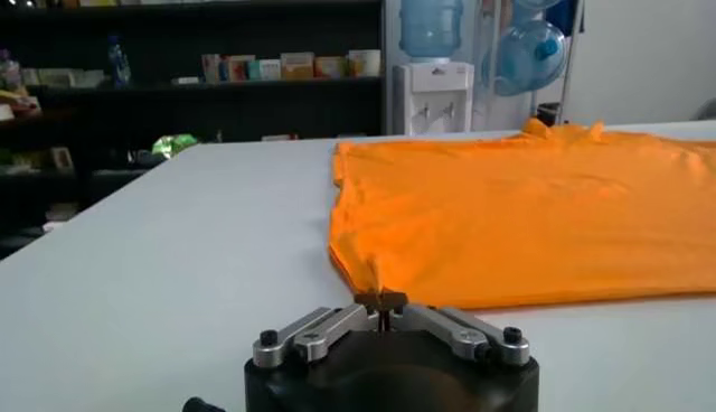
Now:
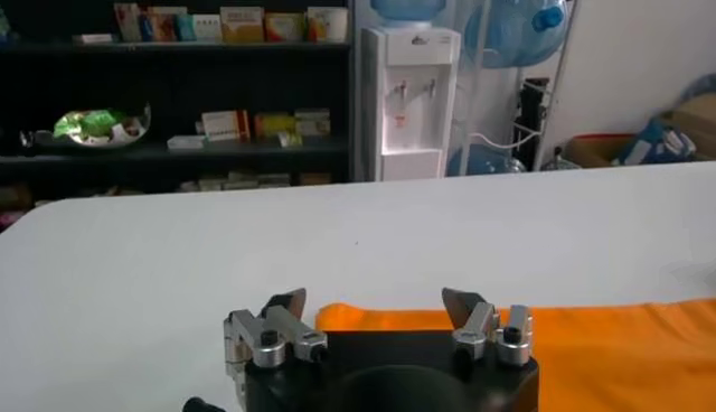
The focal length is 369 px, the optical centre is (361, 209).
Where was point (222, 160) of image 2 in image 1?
hidden
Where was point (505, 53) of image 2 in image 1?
[512, 80]
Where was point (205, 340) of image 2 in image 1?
[294, 177]
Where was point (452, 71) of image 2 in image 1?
[468, 95]
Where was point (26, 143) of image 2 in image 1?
[131, 160]
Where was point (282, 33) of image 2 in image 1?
[328, 71]
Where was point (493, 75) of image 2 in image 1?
[511, 104]
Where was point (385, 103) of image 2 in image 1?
[411, 123]
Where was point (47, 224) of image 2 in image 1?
[197, 152]
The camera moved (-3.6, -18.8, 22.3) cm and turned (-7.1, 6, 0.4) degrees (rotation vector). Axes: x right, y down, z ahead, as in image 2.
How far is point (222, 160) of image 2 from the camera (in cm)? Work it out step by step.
Match in image 1: hidden, so can't triangulate
Depth ≈ 167.8 cm
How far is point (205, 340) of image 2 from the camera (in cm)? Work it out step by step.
Match in image 1: (294, 177)
Lens distortion: small
Without the rotation = (294, 177) rotated by (7.1, -6, -0.4) degrees = (251, 129)
Disparity in y = 129 − 340 = -211 px
Pixels from centre = 129 − 209 = -80 px
Depth = (focal length × move down − pixels from centre × move ahead) / disparity = (369 × (-18.8) − (-80) × 22.3) / (-211) = (-6937.2 − (-1784)) / (-211) = -5153.2 / (-211) = 24.4 cm
